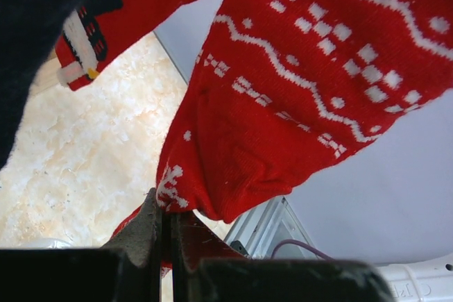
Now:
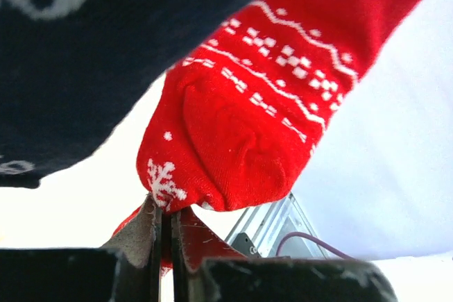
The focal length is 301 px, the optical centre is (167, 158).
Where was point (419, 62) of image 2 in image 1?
hidden
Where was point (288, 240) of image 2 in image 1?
[281, 247]
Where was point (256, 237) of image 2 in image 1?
[250, 245]
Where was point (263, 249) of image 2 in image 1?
[258, 256]
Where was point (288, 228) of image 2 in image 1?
[282, 233]
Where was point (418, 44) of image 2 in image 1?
hidden
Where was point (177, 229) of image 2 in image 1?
on the gripper
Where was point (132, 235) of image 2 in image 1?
on the gripper
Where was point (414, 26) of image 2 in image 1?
hidden
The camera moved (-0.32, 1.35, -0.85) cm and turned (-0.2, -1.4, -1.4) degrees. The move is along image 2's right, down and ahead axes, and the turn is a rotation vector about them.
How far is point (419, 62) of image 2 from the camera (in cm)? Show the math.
Match in image 1: hidden, so can't triangulate
Estimated depth ≈ 45.2 cm
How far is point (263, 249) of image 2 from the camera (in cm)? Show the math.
Match in image 1: (258, 256)
Lens distortion: small
Without the rotation = (258, 256) rotated by (0.2, 1.4, 1.4) degrees = (264, 258)
Parallax in y = 258 - 249 = 9 px, too small to triangulate
Estimated depth ≈ 57.2 cm
